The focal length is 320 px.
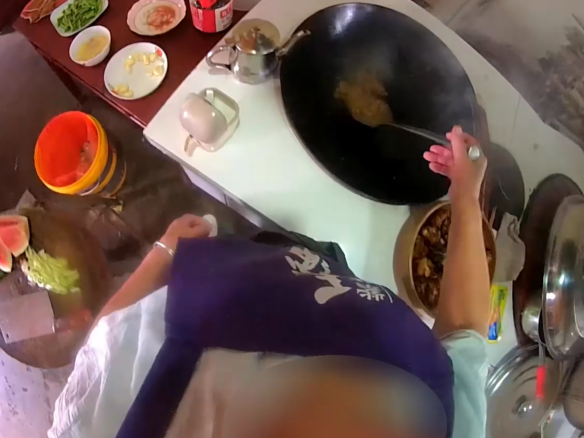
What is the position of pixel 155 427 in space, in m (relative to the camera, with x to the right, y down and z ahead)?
(-0.087, 0.141, 0.164)

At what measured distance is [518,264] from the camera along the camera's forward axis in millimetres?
721

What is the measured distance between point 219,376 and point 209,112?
0.43m

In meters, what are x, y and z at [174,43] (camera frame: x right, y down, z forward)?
(-0.309, -0.474, 0.720)

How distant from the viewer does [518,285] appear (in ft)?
2.35

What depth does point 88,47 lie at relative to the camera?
0.63m

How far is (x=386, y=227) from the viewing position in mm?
661

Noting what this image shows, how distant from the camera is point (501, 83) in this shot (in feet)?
2.69

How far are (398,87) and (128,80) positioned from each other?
0.71m

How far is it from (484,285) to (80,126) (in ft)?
4.29

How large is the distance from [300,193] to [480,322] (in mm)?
418

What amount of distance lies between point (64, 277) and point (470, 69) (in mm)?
1211

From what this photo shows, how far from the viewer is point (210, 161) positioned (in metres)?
0.62

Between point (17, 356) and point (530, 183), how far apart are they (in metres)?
1.51

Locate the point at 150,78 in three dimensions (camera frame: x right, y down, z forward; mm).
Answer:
(-354, -359, 693)

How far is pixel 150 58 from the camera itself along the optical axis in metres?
0.69

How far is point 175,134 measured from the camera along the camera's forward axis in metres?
0.61

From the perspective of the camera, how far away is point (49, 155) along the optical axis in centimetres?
91.7
